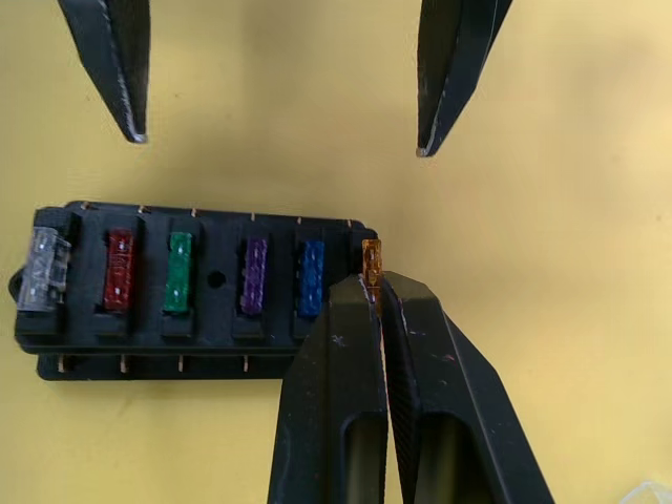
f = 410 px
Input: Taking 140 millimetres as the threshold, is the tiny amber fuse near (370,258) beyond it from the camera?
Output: no
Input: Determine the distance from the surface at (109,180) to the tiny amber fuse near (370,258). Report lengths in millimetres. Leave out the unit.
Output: 85
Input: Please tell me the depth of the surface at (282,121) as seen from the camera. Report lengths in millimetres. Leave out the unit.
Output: 147
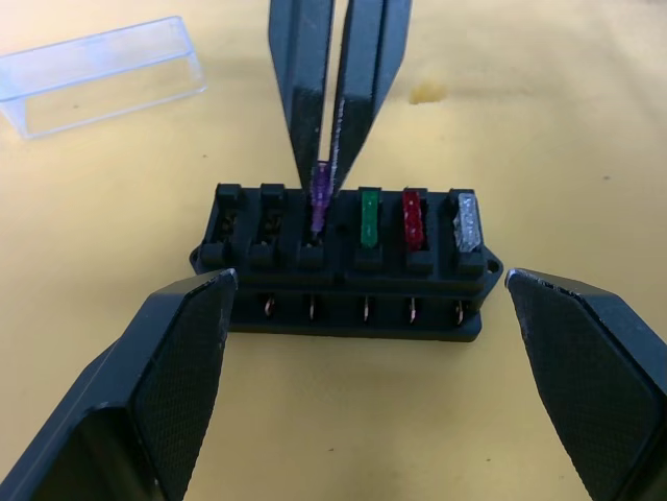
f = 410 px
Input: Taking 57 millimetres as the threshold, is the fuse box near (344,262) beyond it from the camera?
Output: yes
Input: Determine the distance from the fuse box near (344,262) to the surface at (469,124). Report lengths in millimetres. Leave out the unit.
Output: 106
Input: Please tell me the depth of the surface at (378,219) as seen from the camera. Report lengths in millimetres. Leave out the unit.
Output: 126
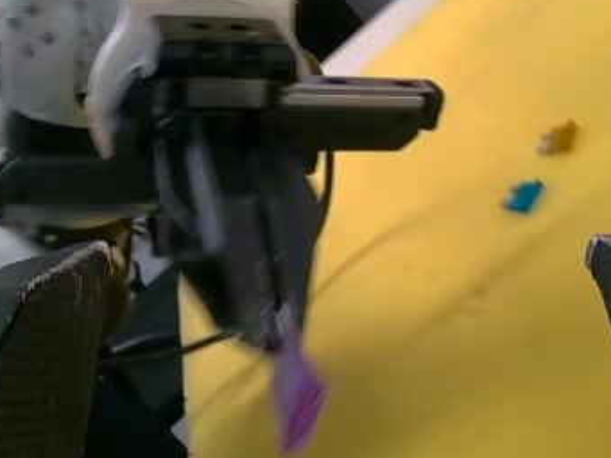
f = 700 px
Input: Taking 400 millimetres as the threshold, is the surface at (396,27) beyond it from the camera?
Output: yes
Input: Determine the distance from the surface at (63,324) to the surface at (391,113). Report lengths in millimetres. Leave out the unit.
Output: 138
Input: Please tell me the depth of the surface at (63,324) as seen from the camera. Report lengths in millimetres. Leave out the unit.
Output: 83
